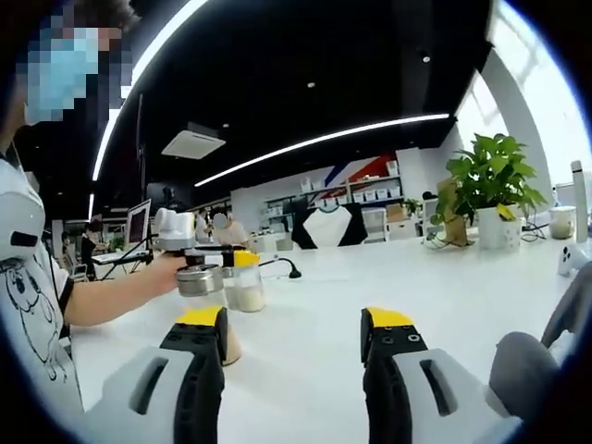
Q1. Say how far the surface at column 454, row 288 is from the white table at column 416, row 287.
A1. 0.085 m

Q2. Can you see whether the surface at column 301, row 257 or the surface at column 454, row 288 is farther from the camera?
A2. the surface at column 301, row 257

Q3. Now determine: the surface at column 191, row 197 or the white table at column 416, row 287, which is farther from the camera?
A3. the surface at column 191, row 197

